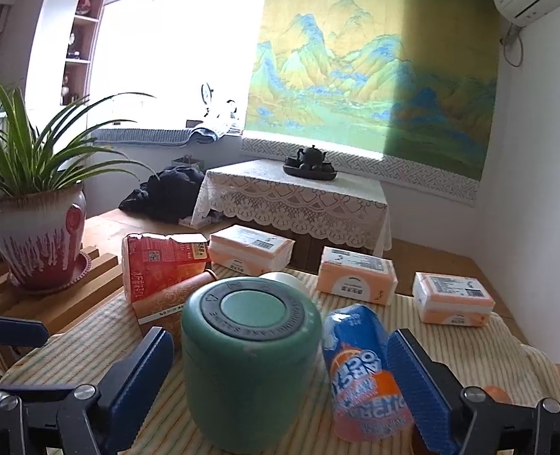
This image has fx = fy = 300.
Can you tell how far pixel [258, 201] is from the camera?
113.5 centimetres
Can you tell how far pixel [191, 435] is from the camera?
18.1 centimetres
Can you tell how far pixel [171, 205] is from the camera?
141.1 centimetres
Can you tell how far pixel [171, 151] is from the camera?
192.6 centimetres
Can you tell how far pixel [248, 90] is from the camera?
169.9 centimetres
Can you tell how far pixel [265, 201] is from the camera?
112.6 centimetres
